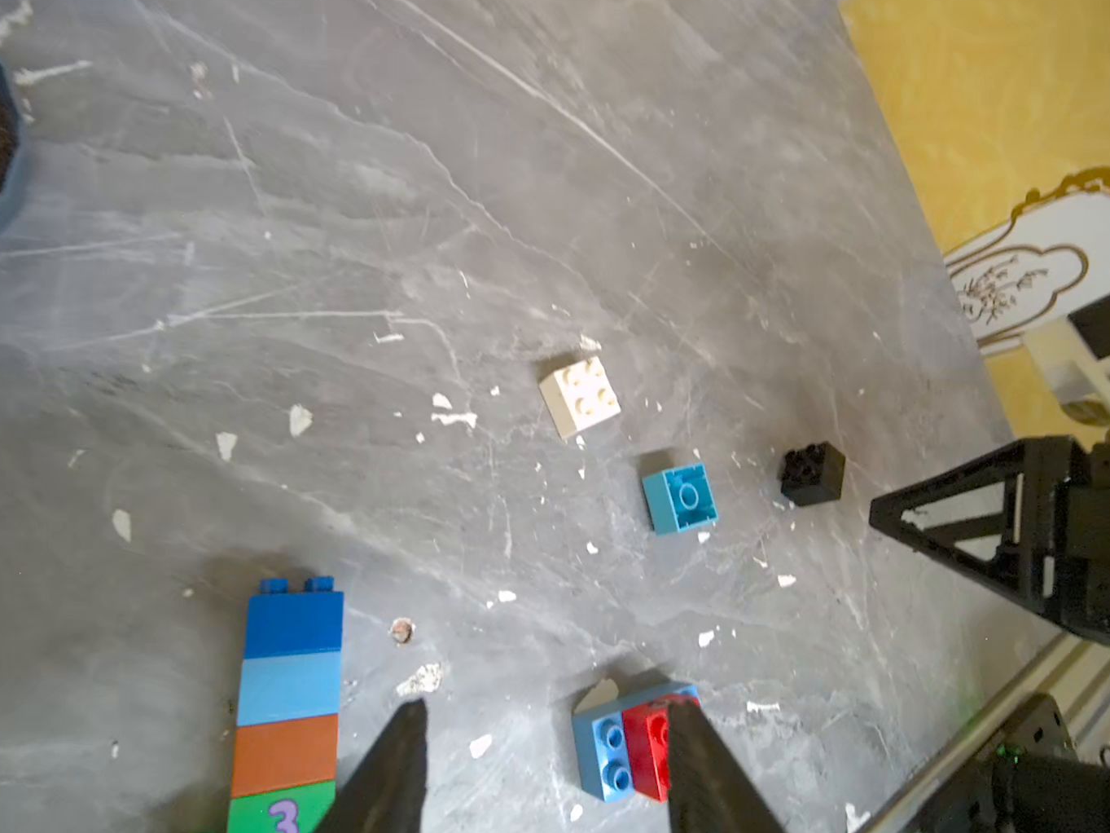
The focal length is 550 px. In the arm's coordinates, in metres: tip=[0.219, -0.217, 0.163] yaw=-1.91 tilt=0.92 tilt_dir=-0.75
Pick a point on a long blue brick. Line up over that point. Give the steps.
Long blue brick: at (288, 687)
Where the gripper would land: (363, 676)
Gap right in the picture ≈ -0.031 m
Gap up in the picture ≈ 0.000 m
Picture right, in the arm's axes = (cos(yaw), sin(yaw)) = (cos(-1.91), sin(-1.91)) = (-0.333, -0.943)
Picture up, in the arm's axes = (-sin(yaw), cos(yaw)) = (0.943, -0.333)
Move = gap right × picture right + gap up × picture up = -0.031 × (-0.333, -0.943) + 0.000 × (0.943, -0.333) = (0.010, 0.029) m
New position = tip + move = (0.219, -0.217) + (0.010, 0.029) = (0.229, -0.188) m
Distance to move = √(0.010² + 0.029²) = 0.031 m
Lined up before the move (within 0.02 m)? 0.031 ≥ 0.02, so no
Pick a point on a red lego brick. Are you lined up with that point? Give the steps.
Red lego brick: at (647, 717)
Where the gripper would land: (363, 676)
Gap right in the picture ≈ 0.117 m
Gap up in the picture ≈ -0.017 m
Picture right, in the arm's axes = (cos(yaw), sin(yaw)) = (cos(-1.91), sin(-1.91)) = (-0.333, -0.943)
Picture up, in the arm's axes = (-sin(yaw), cos(yaw)) = (0.943, -0.333)
Move = gap right × picture right + gap up × picture up = 0.117 × (-0.333, -0.943) + (-0.017) × (0.943, -0.333) = (-0.055, -0.105) m
New position = tip + move = (0.219, -0.217) + (-0.055, -0.105) = (0.164, -0.322) m
Distance to move = √((-0.055)² + (-0.105)²) = 0.119 m
Lined up (within 0.02 m)? 0.119 ≥ 0.02, so no
